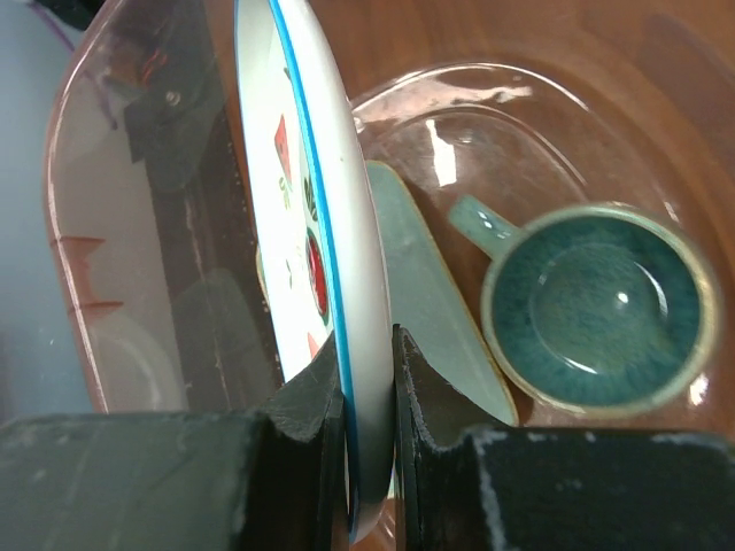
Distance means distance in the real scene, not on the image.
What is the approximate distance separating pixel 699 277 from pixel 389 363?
0.484 feet

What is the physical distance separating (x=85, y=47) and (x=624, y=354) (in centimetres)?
34.3

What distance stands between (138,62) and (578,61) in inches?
10.54

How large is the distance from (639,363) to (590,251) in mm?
65

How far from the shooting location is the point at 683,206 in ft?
0.789

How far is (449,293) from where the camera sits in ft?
0.940

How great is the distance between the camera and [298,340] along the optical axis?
0.814 feet

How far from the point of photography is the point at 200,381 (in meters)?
0.408

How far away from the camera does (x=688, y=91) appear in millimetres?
194

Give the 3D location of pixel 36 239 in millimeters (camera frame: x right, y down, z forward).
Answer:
(-395, -50, 518)

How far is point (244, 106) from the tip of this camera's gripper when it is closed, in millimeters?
144

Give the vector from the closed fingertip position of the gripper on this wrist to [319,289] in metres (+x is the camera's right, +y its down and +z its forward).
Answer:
(-0.025, -0.014, 0.062)

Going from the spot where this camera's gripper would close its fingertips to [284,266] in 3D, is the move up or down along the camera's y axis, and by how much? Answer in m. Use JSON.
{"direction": "up", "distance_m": 0.027}

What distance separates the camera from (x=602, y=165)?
0.267 meters

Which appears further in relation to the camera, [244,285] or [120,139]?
[244,285]

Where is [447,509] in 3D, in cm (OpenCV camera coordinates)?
(0.8, 2.6, 5.2)

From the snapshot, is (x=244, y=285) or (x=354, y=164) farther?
(x=244, y=285)

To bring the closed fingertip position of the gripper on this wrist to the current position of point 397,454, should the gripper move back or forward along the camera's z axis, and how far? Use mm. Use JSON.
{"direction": "back", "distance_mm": 52}

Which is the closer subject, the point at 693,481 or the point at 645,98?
the point at 693,481

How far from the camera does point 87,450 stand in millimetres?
33

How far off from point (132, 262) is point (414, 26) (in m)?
0.256

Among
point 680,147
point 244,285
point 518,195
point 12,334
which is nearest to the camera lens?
point 680,147

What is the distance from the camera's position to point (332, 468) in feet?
0.234

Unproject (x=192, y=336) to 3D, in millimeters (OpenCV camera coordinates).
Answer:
(-169, 50, 414)

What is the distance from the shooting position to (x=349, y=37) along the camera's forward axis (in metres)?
0.352

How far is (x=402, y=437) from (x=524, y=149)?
256 millimetres

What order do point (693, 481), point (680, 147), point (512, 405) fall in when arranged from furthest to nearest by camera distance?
point (512, 405), point (680, 147), point (693, 481)
